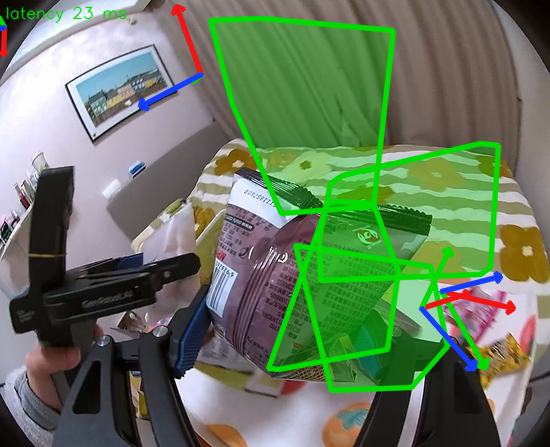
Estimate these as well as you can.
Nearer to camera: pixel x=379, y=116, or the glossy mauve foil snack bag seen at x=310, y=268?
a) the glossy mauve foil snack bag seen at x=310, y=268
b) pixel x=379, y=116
a
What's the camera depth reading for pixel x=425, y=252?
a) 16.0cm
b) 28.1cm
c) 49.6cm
c
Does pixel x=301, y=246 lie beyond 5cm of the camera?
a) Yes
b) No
a
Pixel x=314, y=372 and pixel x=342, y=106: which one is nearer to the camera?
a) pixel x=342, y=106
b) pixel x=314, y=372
b
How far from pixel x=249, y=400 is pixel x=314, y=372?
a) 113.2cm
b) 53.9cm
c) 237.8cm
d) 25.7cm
d
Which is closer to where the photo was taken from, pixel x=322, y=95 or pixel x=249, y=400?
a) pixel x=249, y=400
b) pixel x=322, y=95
a
